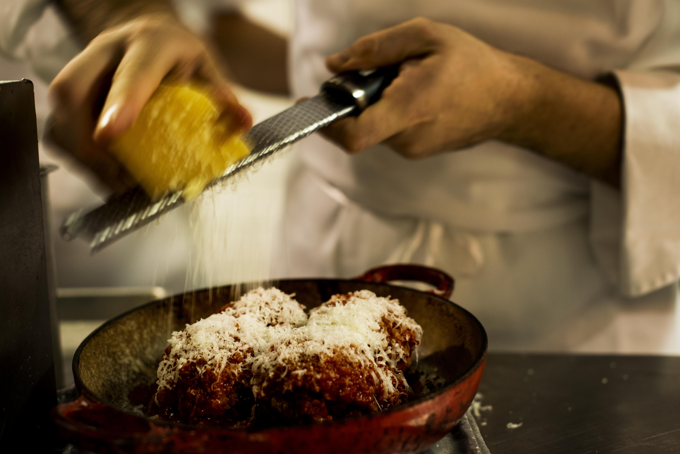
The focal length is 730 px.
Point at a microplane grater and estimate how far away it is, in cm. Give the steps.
Pixel: (258, 137)
Endpoints: (65, 238), (397, 69)
Span in pixels = √((397 − 65)² + (238 − 69)²) = 373 px
Actual span ≈ 24.3 cm
Distance = focal length × actual span / span in pixels = 730 × 24.3 / 373 = 47.6 cm
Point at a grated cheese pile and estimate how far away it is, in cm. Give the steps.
Pixel: (298, 340)
Endpoints: (170, 344), (421, 334)
Span in pixels = √((421 − 170)² + (344 − 334)²) = 251 px
Actual span ≈ 15.5 cm
Distance = focal length × actual span / span in pixels = 730 × 15.5 / 251 = 45.1 cm
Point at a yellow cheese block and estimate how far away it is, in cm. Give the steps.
Pixel: (178, 143)
Endpoints: (118, 159), (239, 135)
Span in pixels = √((239 − 118)² + (159 − 135)²) = 123 px
Actual span ≈ 7.7 cm
Distance = focal length × actual span / span in pixels = 730 × 7.7 / 123 = 45.7 cm
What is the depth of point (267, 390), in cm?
41.8
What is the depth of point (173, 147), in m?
0.453
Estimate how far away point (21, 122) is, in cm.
42.0
